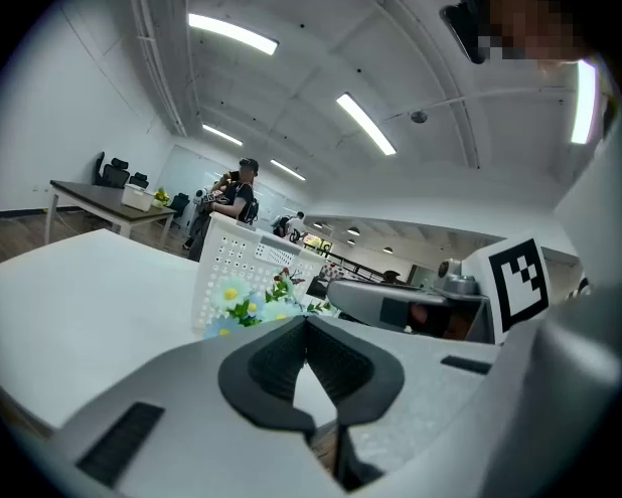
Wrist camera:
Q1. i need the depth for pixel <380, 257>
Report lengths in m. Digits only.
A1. 6.45

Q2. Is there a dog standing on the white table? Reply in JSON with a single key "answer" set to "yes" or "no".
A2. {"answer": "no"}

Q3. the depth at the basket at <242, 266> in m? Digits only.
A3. 0.25

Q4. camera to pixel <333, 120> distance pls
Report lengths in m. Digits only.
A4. 2.72

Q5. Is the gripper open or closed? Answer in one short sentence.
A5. The gripper looks closed, with its black fingers meeting at the tips.

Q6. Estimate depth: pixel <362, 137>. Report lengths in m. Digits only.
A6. 2.92

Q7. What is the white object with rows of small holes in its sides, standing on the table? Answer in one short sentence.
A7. It is a white plastic basket.

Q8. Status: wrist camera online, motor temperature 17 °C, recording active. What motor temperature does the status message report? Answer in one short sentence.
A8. The motor temperature is reported as 17 °C.

